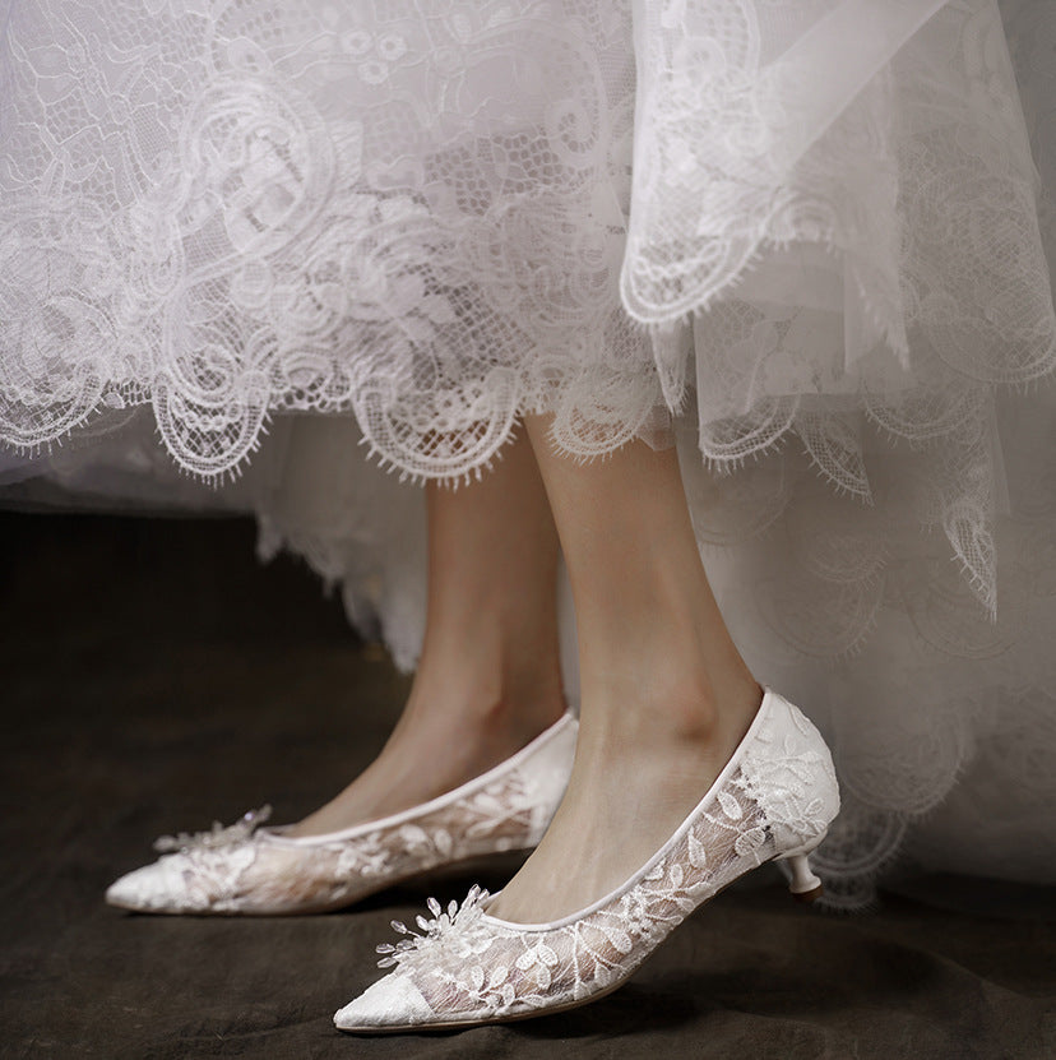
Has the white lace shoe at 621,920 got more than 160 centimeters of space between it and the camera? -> No
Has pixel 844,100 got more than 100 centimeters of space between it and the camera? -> No
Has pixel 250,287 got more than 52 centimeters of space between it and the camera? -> Yes
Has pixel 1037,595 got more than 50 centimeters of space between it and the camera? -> Yes
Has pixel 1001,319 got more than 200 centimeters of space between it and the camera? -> No
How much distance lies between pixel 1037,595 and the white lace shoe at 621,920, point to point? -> 274 millimeters
